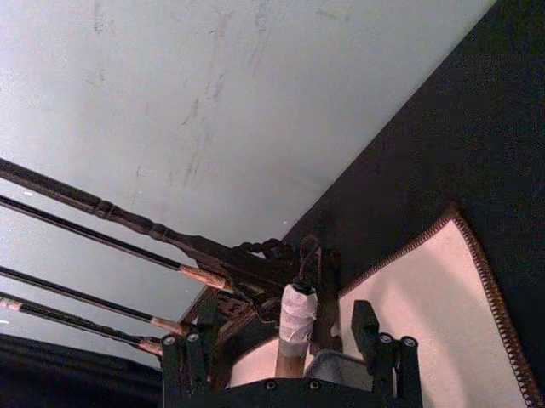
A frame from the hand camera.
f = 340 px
the whitish end cap near <298, 314> ↔ pixel <259, 150> distance ... 27.2 cm
true distance pixel <203, 20> to pixel <387, 252> ... 25.1 cm
pixel <514, 184> depth from viewpoint ... 18.2 cm
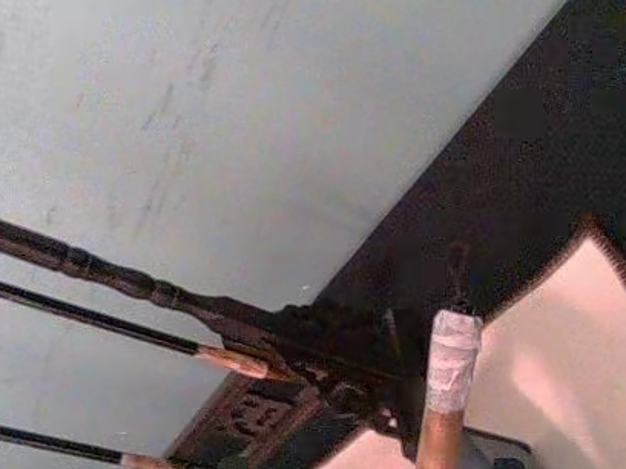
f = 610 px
pixel <527, 262> ↔ the handle near <438, 452> distance ... 15.4 cm
true distance pixel <497, 357> to pixel <410, 32> ... 20.6 cm
the handle near <438, 452> depth from viewpoint ... 19.1 cm
